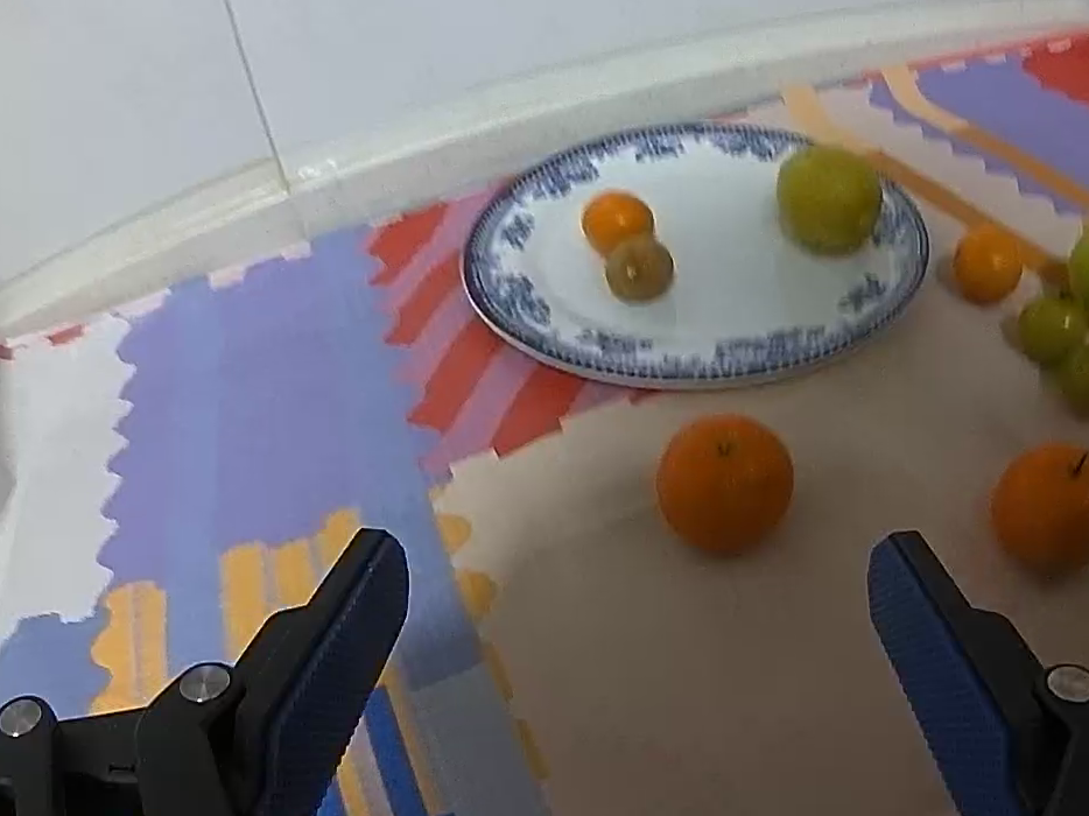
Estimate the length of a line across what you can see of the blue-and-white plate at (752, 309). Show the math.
Real size ≈ 21.6 cm
Edges: (463, 255), (928, 255)
Size in pixels = 928 - 463 = 465 px
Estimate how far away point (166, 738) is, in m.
0.06
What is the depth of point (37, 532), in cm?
23.8
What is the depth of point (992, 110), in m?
0.45
